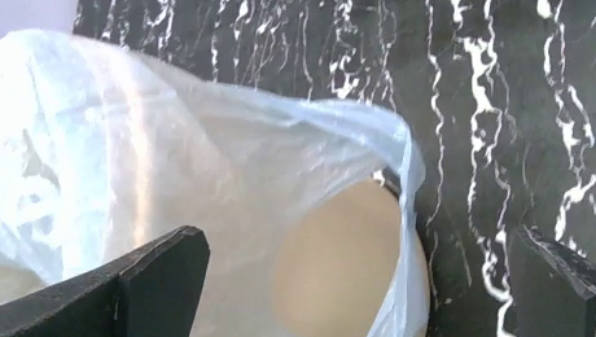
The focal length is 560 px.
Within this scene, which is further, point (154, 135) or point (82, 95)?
point (82, 95)

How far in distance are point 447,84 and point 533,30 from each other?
0.07 meters

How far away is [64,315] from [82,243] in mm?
139

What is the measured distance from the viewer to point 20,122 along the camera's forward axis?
291mm

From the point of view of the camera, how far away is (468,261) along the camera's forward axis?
0.37 m

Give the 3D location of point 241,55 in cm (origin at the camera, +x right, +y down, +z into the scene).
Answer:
(-5.7, -12.0, 61.3)

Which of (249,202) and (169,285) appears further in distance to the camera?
(249,202)

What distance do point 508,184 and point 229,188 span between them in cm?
21.0

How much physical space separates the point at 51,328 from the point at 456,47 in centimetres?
38.4

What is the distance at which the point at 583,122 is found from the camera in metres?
0.34

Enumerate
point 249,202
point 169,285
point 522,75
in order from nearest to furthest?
point 169,285, point 249,202, point 522,75

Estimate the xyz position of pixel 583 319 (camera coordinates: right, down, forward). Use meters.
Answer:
(0.048, 0.026, 0.088)

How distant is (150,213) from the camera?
0.22m

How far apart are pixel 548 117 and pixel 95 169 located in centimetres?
27.5

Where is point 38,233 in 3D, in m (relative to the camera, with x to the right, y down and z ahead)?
(-0.126, 0.032, 0.296)

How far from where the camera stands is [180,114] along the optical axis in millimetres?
234

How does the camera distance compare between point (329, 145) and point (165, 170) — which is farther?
point (329, 145)

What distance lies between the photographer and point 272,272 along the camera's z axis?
0.886 feet

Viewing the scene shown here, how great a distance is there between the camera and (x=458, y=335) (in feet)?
1.20

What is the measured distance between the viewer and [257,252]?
0.26m

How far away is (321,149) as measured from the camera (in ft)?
0.93

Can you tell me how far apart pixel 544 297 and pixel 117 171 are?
0.16 metres

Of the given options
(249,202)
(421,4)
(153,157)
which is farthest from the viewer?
(421,4)
